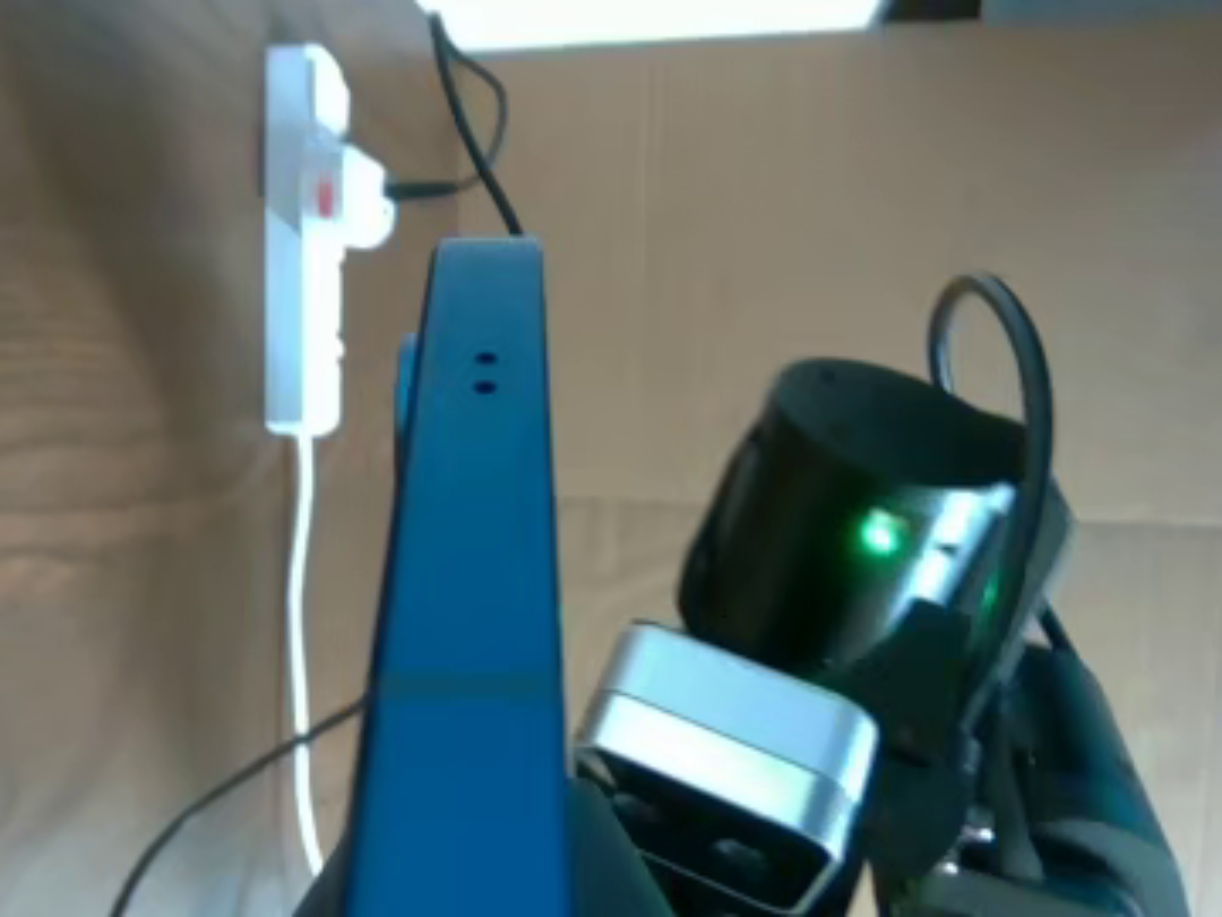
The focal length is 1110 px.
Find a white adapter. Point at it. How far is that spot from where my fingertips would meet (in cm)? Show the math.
Where the fingertips would meet: pixel (452, 847), depth ≈ 9.5 cm
White adapter: pixel (330, 212), depth ≈ 56.8 cm
Ahead = object depth - fingertip depth = 56.8 - 9.5 = 47.3 cm
Right of the fingertips ≈ -6.7 cm
Down from the fingertips ≈ -15.9 cm
Straight-line distance = √(ahead² + right² + down²) = √(47.3² + (-6.7)² + (-15.9)²) = 50.3 cm
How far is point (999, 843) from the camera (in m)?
0.26
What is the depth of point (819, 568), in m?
0.24
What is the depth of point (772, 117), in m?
0.94
